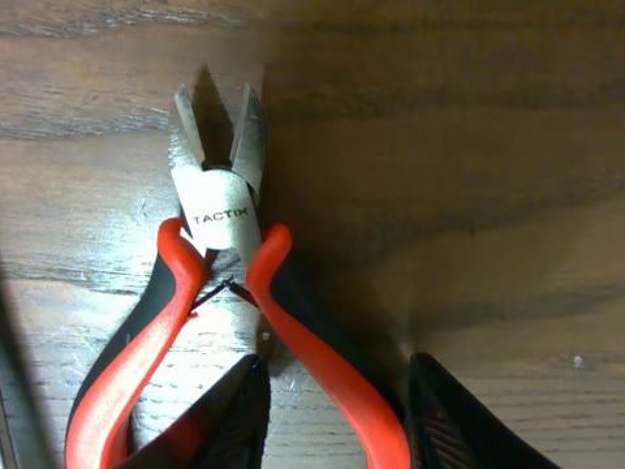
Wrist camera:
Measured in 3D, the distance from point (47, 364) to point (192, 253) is 2 inches.
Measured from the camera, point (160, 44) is 3 inches away.
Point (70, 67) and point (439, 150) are 3 inches apart.
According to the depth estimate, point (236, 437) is 3 inches from the camera.
